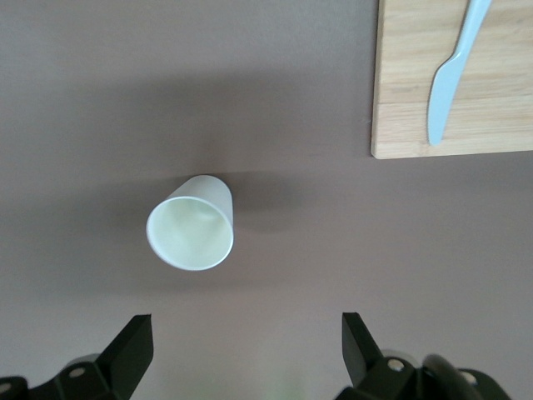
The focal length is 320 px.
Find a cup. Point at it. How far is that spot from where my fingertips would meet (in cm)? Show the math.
Where the fingertips would meet: pixel (247, 318), depth: about 16.4 cm
Cup: pixel (189, 228), depth: about 33.6 cm
Ahead = object depth - fingertip depth = 33.6 - 16.4 = 17.2 cm
Right of the fingertips: about -7.1 cm
Down from the fingertips: about -3.1 cm
Distance = sqrt(ahead^2 + right^2 + down^2) = sqrt(17.2^2 + (-7.1)^2 + (-3.1)^2) = 18.9 cm
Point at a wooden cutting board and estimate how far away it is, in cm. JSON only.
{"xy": [491, 114], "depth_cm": 30.3}
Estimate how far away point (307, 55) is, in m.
0.30
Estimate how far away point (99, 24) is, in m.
0.29
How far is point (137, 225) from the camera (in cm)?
37.2
